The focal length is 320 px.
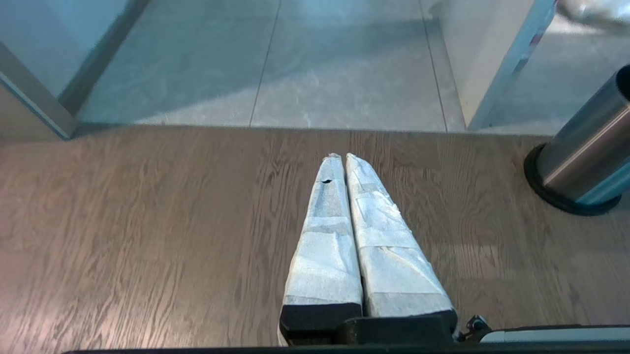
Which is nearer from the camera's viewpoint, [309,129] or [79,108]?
[309,129]

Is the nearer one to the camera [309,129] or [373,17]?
[309,129]

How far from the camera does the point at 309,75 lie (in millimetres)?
1157

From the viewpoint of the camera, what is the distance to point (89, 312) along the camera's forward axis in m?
0.743

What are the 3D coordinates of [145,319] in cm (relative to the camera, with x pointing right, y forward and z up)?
(-38.5, 73.1, -31.2)

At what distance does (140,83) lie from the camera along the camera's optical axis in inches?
45.75

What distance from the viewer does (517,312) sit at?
2.332 ft

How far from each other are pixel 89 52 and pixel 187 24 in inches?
15.93

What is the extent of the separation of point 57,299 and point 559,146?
1282 millimetres

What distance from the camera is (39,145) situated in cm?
101.6

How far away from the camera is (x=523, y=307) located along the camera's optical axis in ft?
2.350

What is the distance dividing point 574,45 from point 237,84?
128.6cm

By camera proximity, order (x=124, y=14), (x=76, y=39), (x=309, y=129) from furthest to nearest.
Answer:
(x=124, y=14), (x=76, y=39), (x=309, y=129)

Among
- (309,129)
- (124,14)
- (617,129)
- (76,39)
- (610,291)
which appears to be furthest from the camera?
(124,14)

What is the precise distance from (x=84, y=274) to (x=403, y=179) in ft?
2.834

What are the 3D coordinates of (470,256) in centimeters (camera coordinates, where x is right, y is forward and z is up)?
(38.6, 78.2, -18.0)

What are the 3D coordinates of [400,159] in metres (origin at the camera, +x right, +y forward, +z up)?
(0.258, 0.942, 0.071)

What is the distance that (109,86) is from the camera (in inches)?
45.65

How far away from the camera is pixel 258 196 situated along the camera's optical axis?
0.892 meters

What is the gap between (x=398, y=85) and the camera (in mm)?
1115

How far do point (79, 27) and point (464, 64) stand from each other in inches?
51.90

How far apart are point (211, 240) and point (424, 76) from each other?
90.0 centimetres
